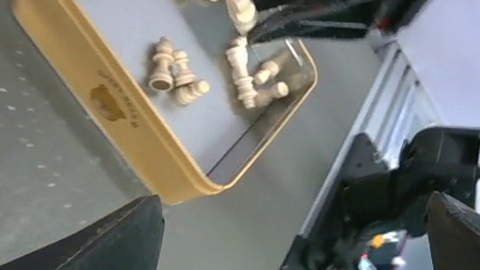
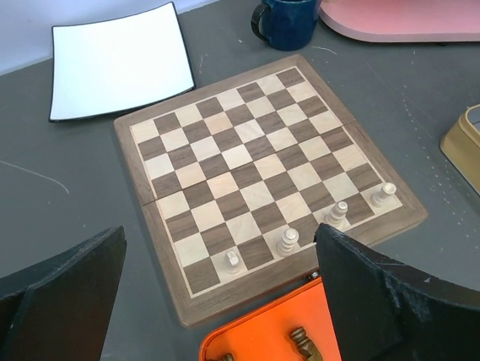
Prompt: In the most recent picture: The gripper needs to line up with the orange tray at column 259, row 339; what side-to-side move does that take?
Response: Right by 0.042 metres.

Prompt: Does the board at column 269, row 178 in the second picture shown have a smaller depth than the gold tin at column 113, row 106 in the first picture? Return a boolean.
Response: False

